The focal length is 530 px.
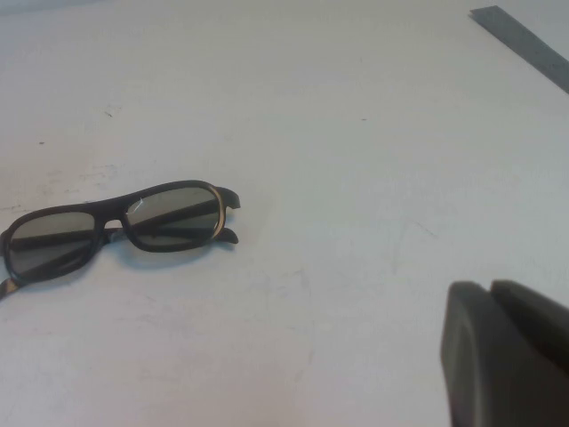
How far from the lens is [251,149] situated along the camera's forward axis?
404 millimetres

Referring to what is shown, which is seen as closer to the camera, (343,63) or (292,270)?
(292,270)

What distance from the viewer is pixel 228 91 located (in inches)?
18.75

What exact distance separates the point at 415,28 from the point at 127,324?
1.311 ft

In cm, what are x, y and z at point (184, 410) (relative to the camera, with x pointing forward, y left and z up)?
(24.9, 4.3, -8.8)

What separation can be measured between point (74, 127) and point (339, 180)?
242mm

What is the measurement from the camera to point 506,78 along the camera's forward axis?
0.43m

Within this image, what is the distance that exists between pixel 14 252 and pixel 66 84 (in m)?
0.26

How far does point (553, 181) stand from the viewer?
0.34 metres

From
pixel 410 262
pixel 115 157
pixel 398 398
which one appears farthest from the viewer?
pixel 115 157

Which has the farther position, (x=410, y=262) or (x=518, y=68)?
(x=518, y=68)

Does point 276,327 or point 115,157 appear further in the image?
point 115,157

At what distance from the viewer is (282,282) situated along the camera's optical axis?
30.0 centimetres

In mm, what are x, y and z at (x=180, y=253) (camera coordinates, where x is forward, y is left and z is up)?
(328, 59, -21)

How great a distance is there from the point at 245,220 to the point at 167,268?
0.193 ft

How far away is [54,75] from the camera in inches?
21.40

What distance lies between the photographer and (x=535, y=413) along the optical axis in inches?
2.64

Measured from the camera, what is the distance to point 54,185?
0.40 meters

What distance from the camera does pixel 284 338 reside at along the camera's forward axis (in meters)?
0.27

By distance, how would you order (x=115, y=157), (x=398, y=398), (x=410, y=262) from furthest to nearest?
(x=115, y=157) > (x=410, y=262) > (x=398, y=398)

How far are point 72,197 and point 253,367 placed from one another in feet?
0.67

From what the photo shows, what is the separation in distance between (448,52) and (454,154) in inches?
6.12

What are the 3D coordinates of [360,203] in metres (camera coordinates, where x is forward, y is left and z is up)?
(0.342, -0.054, 0.010)
